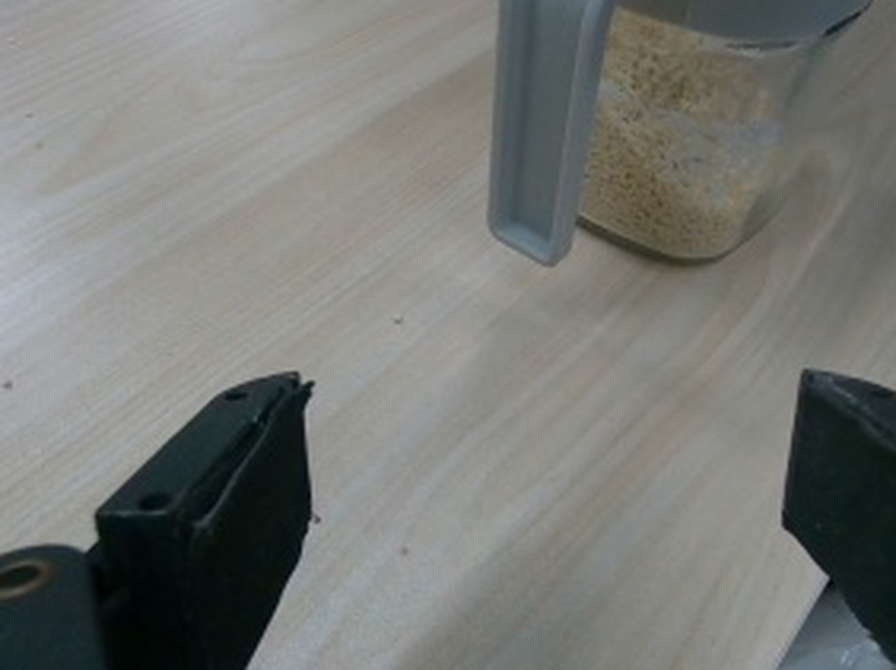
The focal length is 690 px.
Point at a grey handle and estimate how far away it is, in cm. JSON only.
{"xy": [554, 11], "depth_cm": 13.1}
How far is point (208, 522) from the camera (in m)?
0.066
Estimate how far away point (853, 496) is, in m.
0.085
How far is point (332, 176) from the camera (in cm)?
22.4
